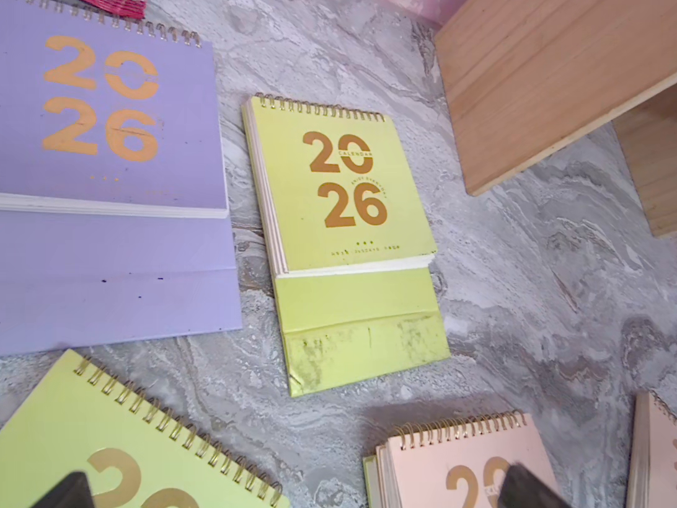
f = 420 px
Determine if the lilac calendar located at (86, 116) is positioned left of the end effector.
Yep.

Along the gripper's pointing direction, how far is the fingertip plane from the lilac calendar located at (86, 116)? (Unit: inches) A rough figure will do.
8in.

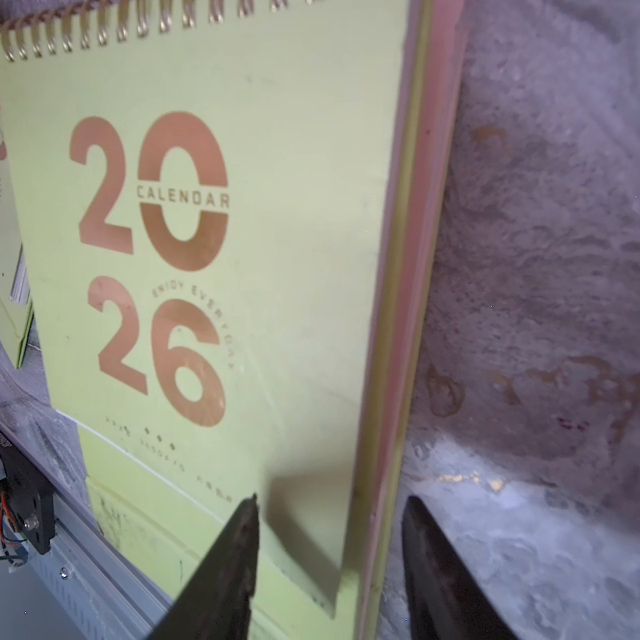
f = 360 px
Determine if the spiral binding located at (14, 28) is positioned left of the end effector.
Yep.

Along the gripper's pointing direction, how far is the fingertip plane from the spiral binding located at (14, 28)? (Unit: inches) A rough figure will do.
3in.

